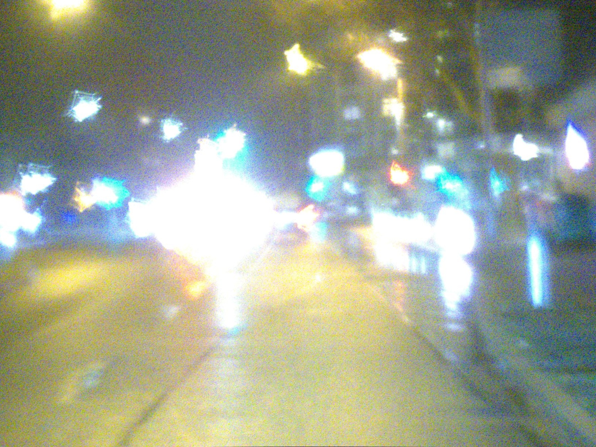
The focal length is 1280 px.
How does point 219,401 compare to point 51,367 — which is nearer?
point 219,401

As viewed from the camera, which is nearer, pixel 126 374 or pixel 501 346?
pixel 126 374

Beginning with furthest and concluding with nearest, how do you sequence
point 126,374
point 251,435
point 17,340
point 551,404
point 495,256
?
point 495,256
point 17,340
point 126,374
point 551,404
point 251,435

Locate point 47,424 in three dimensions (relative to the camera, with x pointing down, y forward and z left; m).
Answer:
(1.35, 8.62, 1.69)

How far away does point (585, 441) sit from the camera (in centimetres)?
780

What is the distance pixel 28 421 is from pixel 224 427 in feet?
4.37

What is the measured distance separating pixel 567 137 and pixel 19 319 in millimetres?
28270

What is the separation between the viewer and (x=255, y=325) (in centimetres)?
1584

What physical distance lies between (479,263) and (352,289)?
40.5ft

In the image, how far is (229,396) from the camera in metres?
9.85

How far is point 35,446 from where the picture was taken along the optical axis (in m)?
7.82

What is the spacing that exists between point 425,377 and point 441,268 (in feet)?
80.4

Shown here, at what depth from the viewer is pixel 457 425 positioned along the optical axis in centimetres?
861

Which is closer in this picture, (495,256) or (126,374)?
(126,374)

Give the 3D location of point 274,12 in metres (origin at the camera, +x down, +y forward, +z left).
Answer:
(-8.27, 50.44, 0.92)

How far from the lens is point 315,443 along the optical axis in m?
7.96

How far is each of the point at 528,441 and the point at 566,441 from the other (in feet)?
0.85

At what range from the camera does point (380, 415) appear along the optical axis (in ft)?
29.5

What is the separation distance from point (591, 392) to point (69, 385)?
4110 millimetres

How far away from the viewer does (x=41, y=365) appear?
11.9 meters

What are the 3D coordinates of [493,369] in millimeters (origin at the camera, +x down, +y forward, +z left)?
(1313, 11533, -1767)

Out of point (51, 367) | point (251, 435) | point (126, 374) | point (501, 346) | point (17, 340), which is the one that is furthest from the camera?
point (17, 340)

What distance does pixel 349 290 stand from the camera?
69.1 ft
